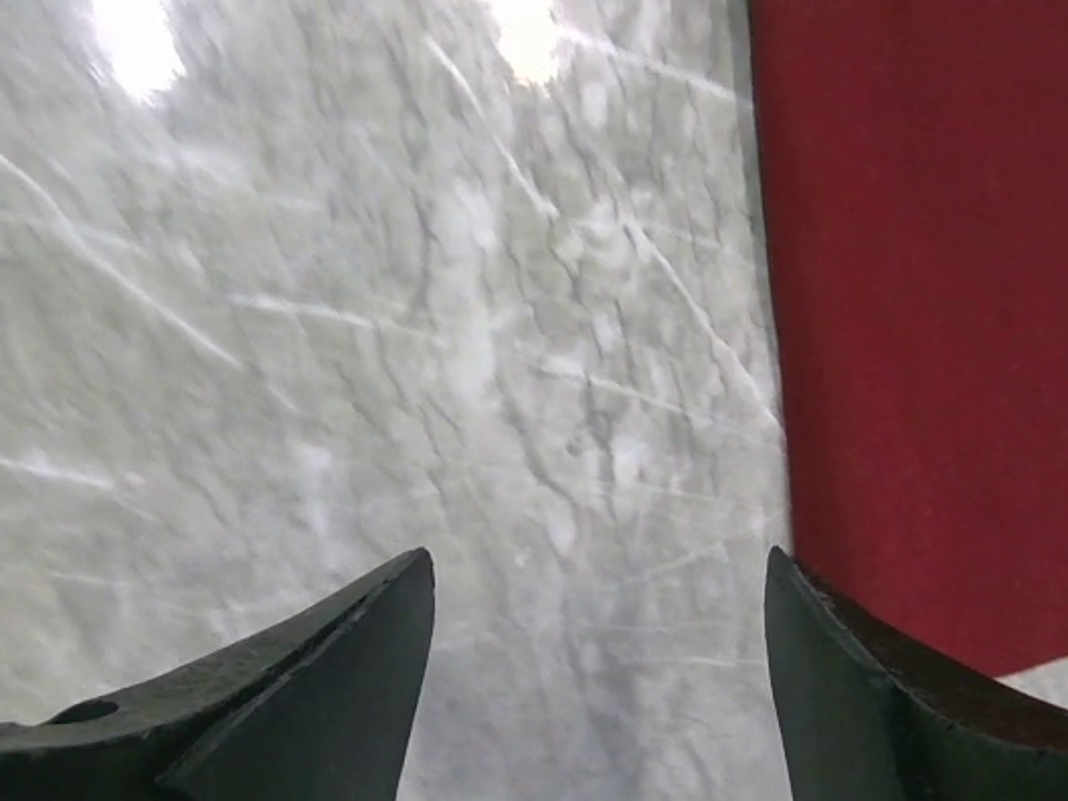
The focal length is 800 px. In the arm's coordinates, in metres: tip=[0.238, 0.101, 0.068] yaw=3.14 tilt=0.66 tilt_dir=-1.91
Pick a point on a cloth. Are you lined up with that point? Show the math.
Cloth: at (1008, 223)
Spot straight below the gripper: (547, 486)
Offset right in the image ≈ 0.124 m
Offset up in the image ≈ 0.067 m
Image right, in the arm's axes = (cos(yaw), sin(yaw)) = (cos(3.14), sin(3.14)) = (-1.000, 0.002)
Image up, in the arm's axes = (-sin(yaw), cos(yaw)) = (-0.002, -1.000)
Move = offset right * image right + offset up * image up = 0.124 * (-1.000, 0.002) + 0.067 * (-0.002, -1.000) = (-0.124, -0.067) m
Goal = tip + move = (0.238, 0.101) + (-0.124, -0.067) = (0.114, 0.034) m
Distance to move = sqrt((-0.124)^2 + (-0.067)^2) = 0.141 m
Lined up (within 0.02 m)? 0.141 >= 0.02, so no
